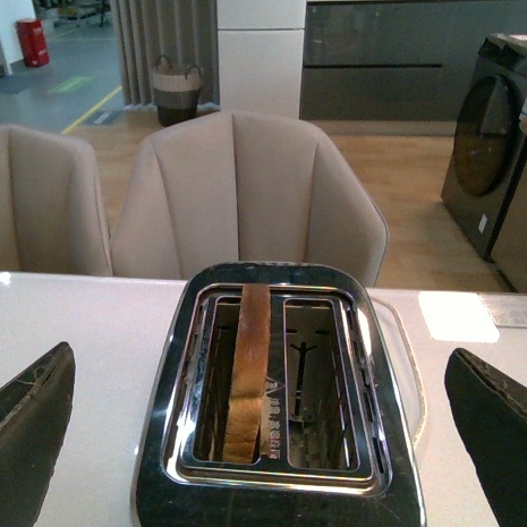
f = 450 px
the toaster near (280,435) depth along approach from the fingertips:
9.2 centimetres.
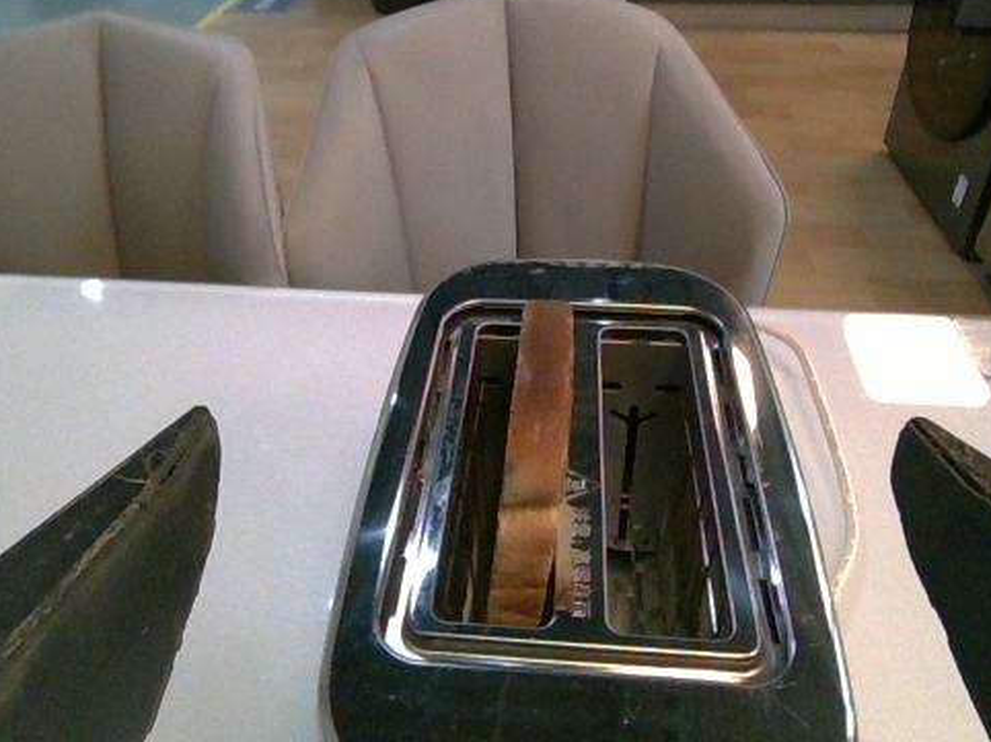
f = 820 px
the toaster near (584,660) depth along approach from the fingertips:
6.3 centimetres.
